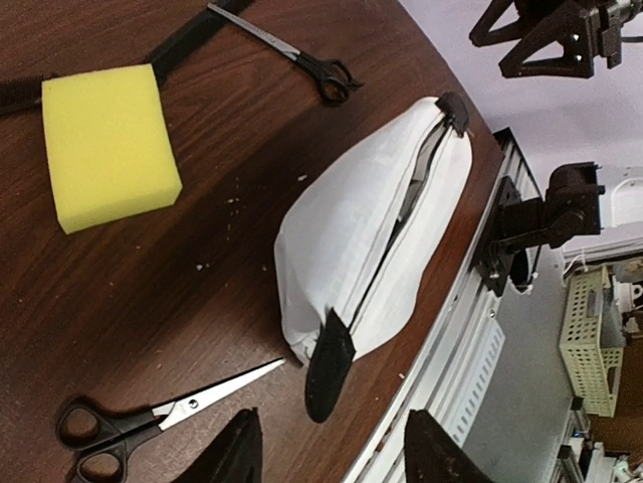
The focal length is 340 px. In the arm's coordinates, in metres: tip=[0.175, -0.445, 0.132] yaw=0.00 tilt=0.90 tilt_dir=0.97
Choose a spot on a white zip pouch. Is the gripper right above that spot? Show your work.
White zip pouch: at (372, 230)
Where the gripper would land: (219, 382)
Gap right in the picture ≈ 0.037 m
Gap up in the picture ≈ 0.076 m
Picture right, in the arm's axes = (cos(yaw), sin(yaw)) = (cos(0.00), sin(0.00)) = (1.000, 0.000)
Picture up, in the arm's axes = (-sin(yaw), cos(yaw)) = (0.000, 1.000)
Move = gap right · picture right + gap up · picture up = 0.037 · (1.000, 0.000) + 0.076 · (0.000, 1.000) = (0.037, 0.076) m
Target = tip + move = (0.175, -0.445) + (0.037, 0.076) = (0.212, -0.369) m
Distance to move = √(0.037² + 0.076²) = 0.085 m
Lined up (within 0.02 m)? 0.085 ≥ 0.02, so no
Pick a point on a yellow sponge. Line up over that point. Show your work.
Yellow sponge: at (105, 140)
Where the gripper would land: (219, 382)
Gap right in the picture ≈ -0.087 m
Gap up in the picture ≈ 0.120 m
Picture right, in the arm's axes = (cos(yaw), sin(yaw)) = (cos(0.00), sin(0.00)) = (1.000, 0.000)
Picture up, in the arm's axes = (-sin(yaw), cos(yaw)) = (0.000, 1.000)
Move = gap right · picture right + gap up · picture up = -0.087 · (1.000, 0.000) + 0.120 · (0.000, 1.000) = (-0.087, 0.120) m
Target = tip + move = (0.175, -0.445) + (-0.087, 0.120) = (0.088, -0.325) m
Distance to move = √((-0.087)² + 0.120²) = 0.148 m
Lined up already (within 0.02 m)? 0.148 ≥ 0.02, so no
